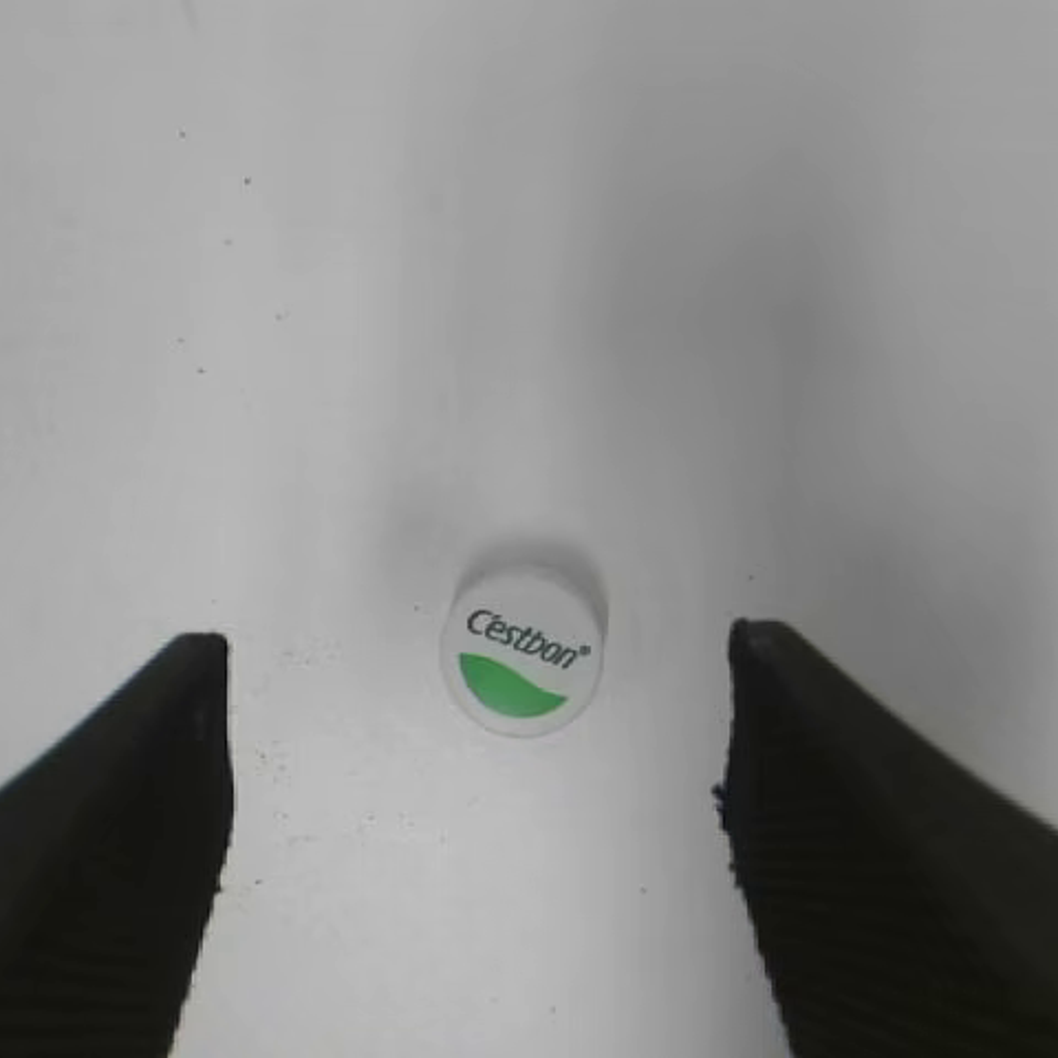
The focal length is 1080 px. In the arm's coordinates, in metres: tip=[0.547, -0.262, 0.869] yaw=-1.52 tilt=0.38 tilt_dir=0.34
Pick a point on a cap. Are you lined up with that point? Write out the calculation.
Cap: at (527, 649)
Where the gripper would land: (517, 603)
Gap right in the picture ≈ 0.002 m
Gap up in the picture ≈ -0.008 m
Picture right, in the arm's axes = (cos(yaw), sin(yaw)) = (cos(-1.52), sin(-1.52)) = (0.051, -0.999)
Picture up, in the arm's axes = (-sin(yaw), cos(yaw)) = (0.999, 0.051)
Move = gap right × picture right + gap up × picture up = 0.002 × (0.051, -0.999) + (-0.008) × (0.999, 0.051) = (-0.008, -0.002) m
Target = tip + move = (0.547, -0.262) + (-0.008, -0.002) = (0.539, -0.264) m
Length of the move = √((-0.008)² + (-0.002)²) = 0.008 m
Lined up (within 0.02 m)? 0.008 < 0.02, so yes
